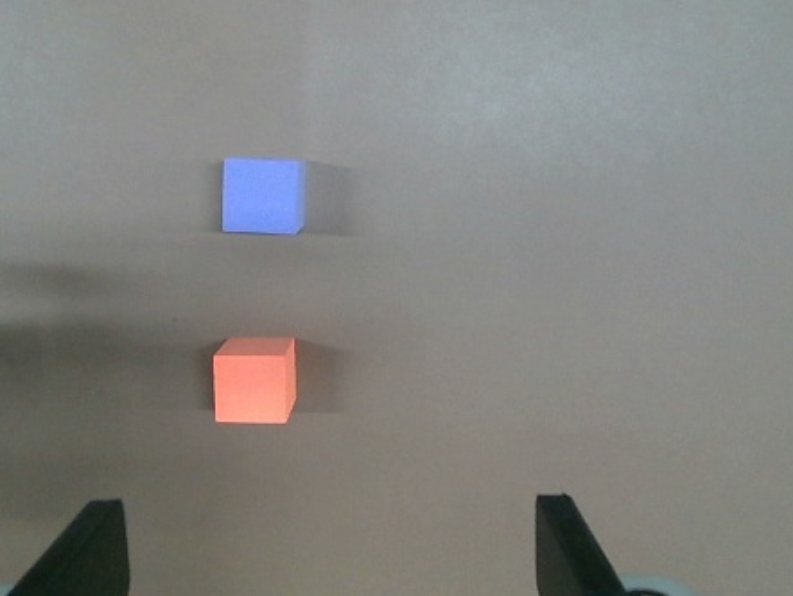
<question>If the photo is rotated 90 degrees clockwise, which ends up farther left: the orange block at 252,381 or the purple block at 262,198?</question>
<answer>The orange block.</answer>
<question>If the image were mistakenly rotated 180 degrees, which side of centre would the orange block at 252,381 land on, right or left?</question>
<answer>Right.</answer>
<question>Reading the photo as a north-up map, which of the purple block at 262,198 or the orange block at 252,381 would you reach first when walking in from its southern edge?</question>
<answer>The orange block.</answer>
